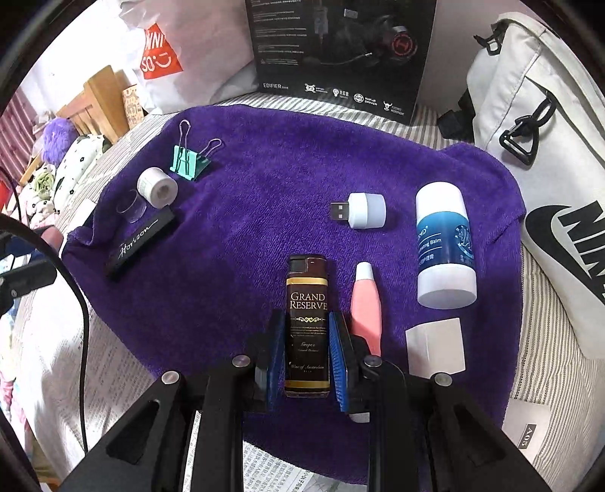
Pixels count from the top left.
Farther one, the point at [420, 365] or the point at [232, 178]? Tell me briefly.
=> My answer is the point at [232, 178].
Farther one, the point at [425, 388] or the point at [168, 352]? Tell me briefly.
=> My answer is the point at [168, 352].
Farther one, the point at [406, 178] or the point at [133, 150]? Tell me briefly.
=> My answer is the point at [133, 150].
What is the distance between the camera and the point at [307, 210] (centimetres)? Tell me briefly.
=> Looks like 16.1 centimeters.
